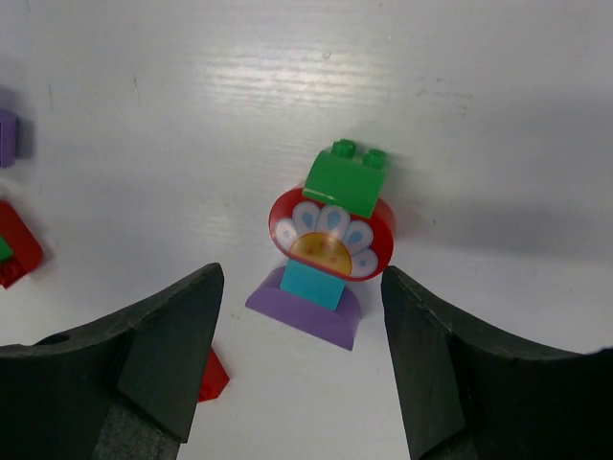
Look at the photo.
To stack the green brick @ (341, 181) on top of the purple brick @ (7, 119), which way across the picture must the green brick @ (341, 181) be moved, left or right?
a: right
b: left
b

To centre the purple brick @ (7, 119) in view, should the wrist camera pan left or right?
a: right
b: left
b

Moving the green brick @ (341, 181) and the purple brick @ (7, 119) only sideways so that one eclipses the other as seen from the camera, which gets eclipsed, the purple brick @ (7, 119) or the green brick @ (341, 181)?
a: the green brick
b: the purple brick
b

